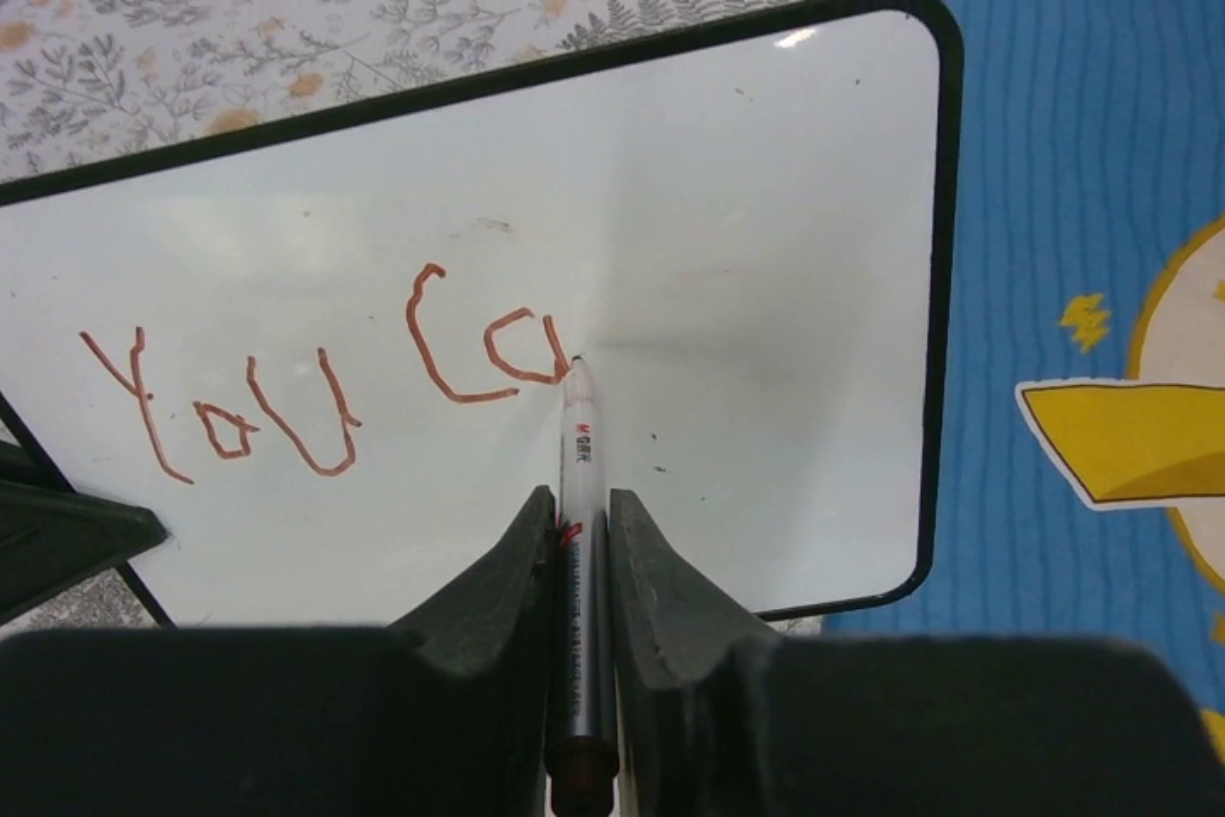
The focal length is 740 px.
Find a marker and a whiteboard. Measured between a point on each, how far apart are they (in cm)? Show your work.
Marker: at (581, 744), depth ≈ 9.0 cm
Whiteboard: at (686, 199), depth ≈ 18.8 cm
Gap across the image ≈ 9.9 cm
Depth gap = 18.8 − 9.0 = 9.8 cm
Distance = √(gap across the image² + depth gap²) = √(9.9² + 9.8²) = 13.9 cm
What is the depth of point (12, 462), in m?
0.253
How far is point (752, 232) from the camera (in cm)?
19.1
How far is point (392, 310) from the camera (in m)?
0.211
